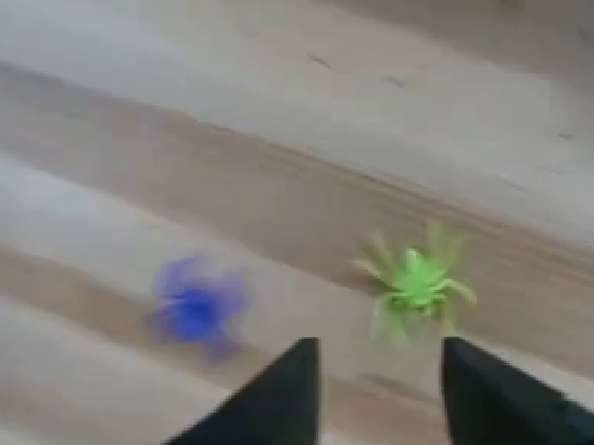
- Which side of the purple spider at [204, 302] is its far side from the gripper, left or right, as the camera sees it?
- left
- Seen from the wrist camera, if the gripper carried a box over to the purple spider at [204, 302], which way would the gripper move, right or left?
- left
